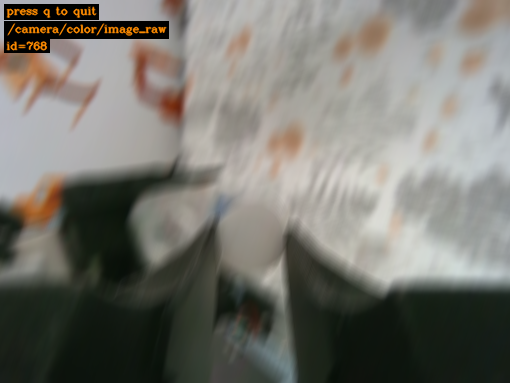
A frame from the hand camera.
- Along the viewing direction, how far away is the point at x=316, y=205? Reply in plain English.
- The camera sees the point at x=316, y=205 at a depth of 17.3in.
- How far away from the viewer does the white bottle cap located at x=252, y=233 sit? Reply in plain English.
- The white bottle cap located at x=252, y=233 has a depth from the camera of 5.5in.
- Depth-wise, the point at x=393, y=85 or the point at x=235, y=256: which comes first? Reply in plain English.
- Depth-wise, of the point at x=393, y=85 and the point at x=235, y=256, the nearer is the point at x=235, y=256.
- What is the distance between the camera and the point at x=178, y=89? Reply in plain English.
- The distance between the lens and the point at x=178, y=89 is 31.4in.
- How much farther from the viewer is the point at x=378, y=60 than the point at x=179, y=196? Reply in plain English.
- Subtracting the depth of the point at x=179, y=196 from that of the point at x=378, y=60 gives 4.9in.
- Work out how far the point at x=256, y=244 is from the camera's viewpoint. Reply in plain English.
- From the viewpoint of this photo, the point at x=256, y=244 is 5.5in away.
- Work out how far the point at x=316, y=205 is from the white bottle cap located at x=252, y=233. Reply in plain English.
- The actual distance between the point at x=316, y=205 and the white bottle cap located at x=252, y=233 is close to 12.3in.
